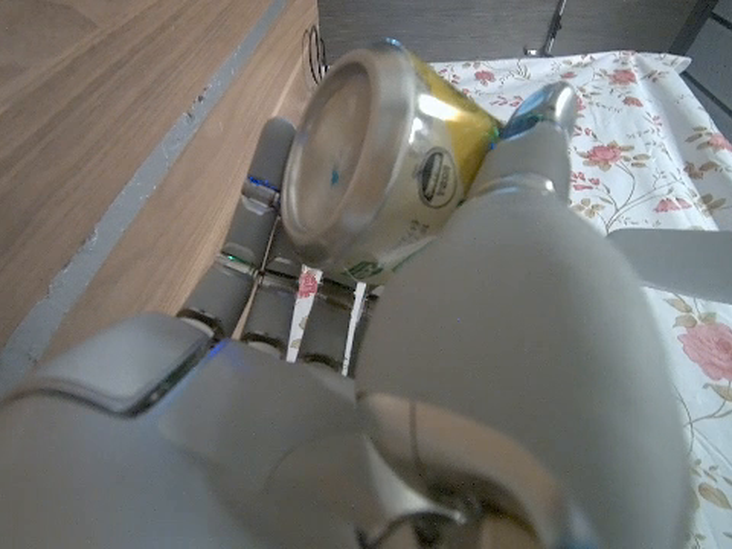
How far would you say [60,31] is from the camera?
0.520ft

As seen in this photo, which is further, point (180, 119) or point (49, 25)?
point (180, 119)

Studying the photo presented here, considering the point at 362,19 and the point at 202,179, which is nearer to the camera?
the point at 202,179

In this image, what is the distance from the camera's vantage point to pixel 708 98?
5.239ft

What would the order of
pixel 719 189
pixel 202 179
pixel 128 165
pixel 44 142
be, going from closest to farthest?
pixel 44 142 < pixel 128 165 < pixel 202 179 < pixel 719 189

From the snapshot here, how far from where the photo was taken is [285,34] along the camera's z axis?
52.1 centimetres

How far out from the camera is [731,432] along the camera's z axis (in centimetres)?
41.0

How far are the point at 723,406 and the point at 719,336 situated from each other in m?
0.091

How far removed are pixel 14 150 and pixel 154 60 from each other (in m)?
0.125

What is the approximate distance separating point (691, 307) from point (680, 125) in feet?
1.564

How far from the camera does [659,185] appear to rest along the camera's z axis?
2.136ft

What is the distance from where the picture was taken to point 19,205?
0.142 m

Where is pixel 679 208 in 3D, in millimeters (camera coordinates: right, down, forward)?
(508, -99, 609)

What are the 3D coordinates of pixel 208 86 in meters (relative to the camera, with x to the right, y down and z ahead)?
(-0.144, -0.158, 0.301)

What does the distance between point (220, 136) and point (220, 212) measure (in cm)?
6.9

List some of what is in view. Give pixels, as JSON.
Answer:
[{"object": "can", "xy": [375, 153]}]

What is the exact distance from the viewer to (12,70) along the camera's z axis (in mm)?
137

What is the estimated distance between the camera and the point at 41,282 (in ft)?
0.504
